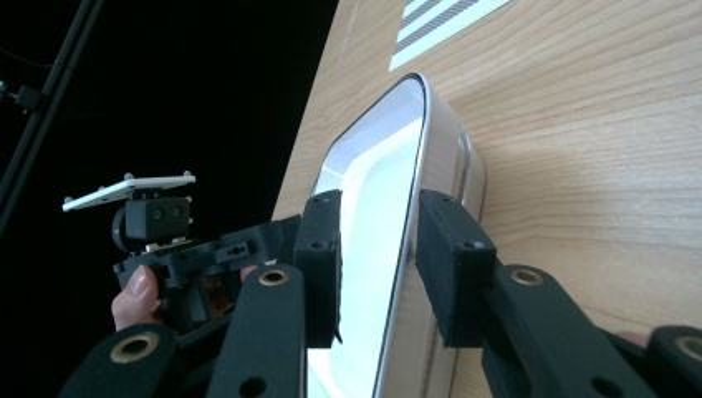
The distance from the camera to point (586, 188) is 120 mm.
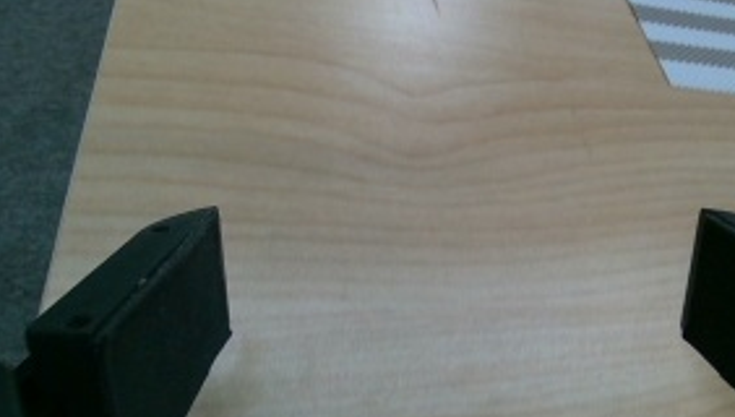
The distance from the camera to point (282, 110) is 167 mm.
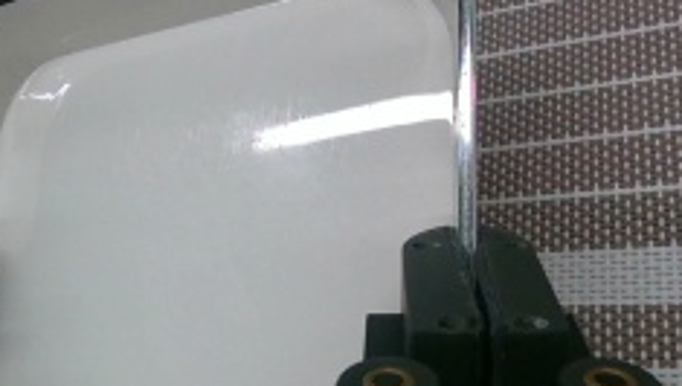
The distance from the camera to point (213, 114) is 161 mm.
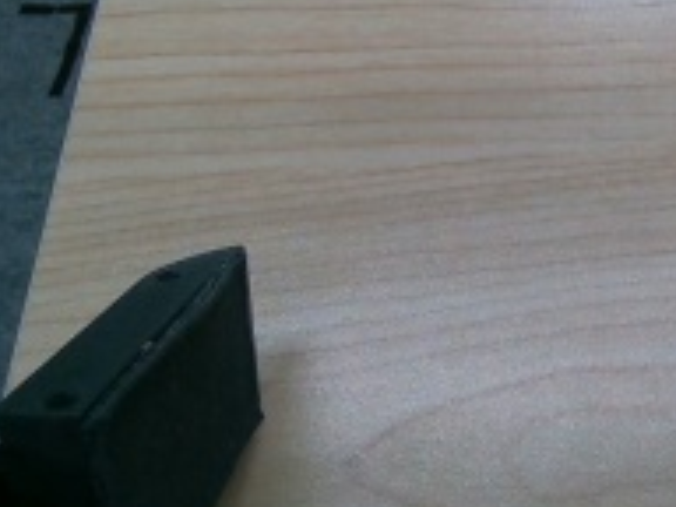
The distance from the camera to point (315, 441) is 102 mm.
